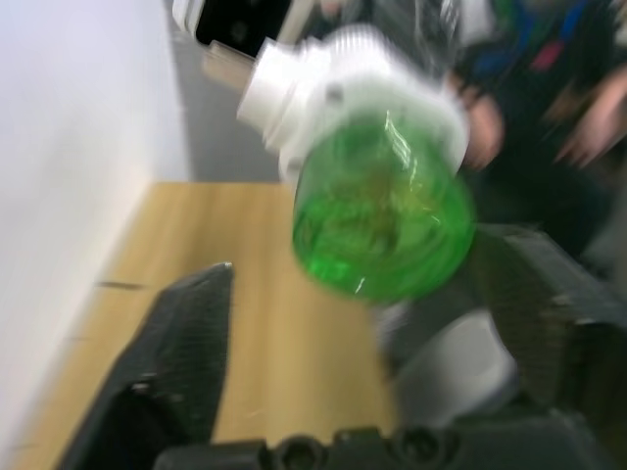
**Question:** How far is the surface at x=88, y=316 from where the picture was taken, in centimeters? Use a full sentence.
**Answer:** The distance between the lens and the surface at x=88, y=316 is 38.2 centimeters.

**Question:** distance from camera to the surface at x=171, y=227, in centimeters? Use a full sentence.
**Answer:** Seen from the camera, the surface at x=171, y=227 lies at a depth of 49.8 centimeters.

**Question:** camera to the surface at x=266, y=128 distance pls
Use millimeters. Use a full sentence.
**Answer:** Measured from the camera, the surface at x=266, y=128 is 123 millimeters away.

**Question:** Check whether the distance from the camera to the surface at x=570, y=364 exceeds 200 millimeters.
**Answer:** No

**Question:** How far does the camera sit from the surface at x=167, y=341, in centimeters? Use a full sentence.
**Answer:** The camera sees the surface at x=167, y=341 at a depth of 6.8 centimeters.

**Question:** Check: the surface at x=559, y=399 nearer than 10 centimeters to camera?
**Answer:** Yes

